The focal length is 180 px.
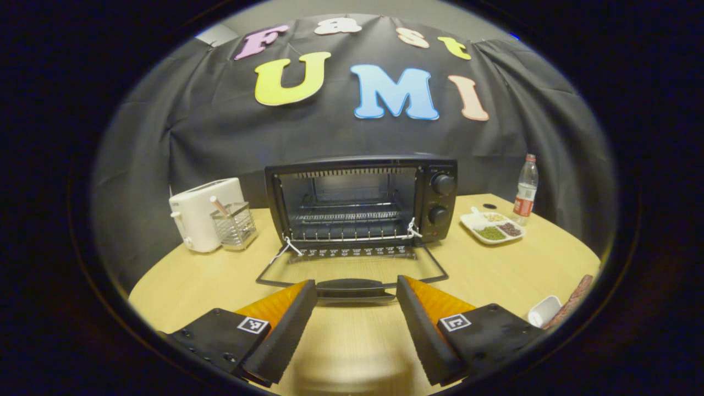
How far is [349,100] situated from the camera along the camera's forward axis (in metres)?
0.590

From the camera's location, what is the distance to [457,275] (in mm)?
255

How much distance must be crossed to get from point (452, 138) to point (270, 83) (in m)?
0.838

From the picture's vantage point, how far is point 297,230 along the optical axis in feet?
1.299

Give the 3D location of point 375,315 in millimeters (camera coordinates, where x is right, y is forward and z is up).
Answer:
(34, 203, -188)

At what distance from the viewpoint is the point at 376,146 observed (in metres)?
0.650

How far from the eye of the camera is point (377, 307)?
0.218 meters

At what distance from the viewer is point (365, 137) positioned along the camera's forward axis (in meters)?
0.639

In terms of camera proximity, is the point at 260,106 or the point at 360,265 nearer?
the point at 360,265

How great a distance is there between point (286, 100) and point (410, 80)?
21.20 inches

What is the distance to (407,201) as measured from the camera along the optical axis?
14.82 inches

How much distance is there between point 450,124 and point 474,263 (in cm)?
65.0

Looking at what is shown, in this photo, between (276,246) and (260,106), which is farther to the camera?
(260,106)

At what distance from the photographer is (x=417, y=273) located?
279mm

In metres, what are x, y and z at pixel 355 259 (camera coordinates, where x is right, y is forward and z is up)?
(0.005, 0.343, -0.135)

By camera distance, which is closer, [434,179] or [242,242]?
[434,179]

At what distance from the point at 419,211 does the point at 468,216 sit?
23.1 centimetres
